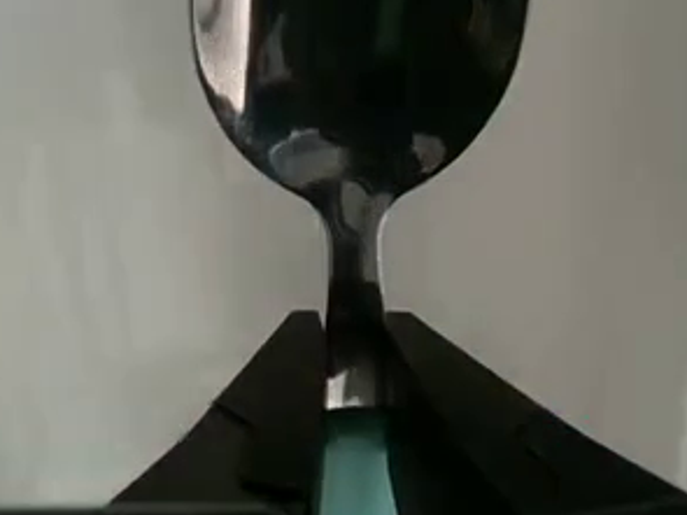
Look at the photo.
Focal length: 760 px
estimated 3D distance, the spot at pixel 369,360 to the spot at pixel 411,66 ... 4cm
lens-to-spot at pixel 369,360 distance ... 10cm
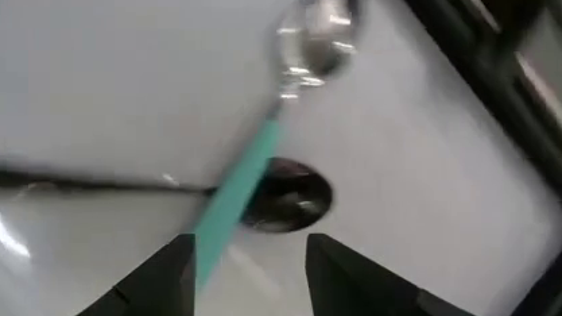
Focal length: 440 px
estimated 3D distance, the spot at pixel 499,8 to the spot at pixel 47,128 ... 27cm
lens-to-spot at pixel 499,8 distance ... 29cm
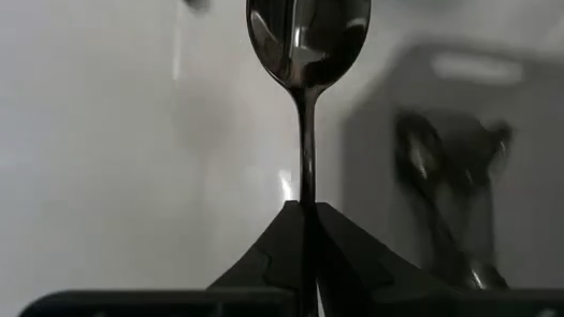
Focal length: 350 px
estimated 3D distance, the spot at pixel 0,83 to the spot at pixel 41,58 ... 3cm
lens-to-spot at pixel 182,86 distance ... 23cm
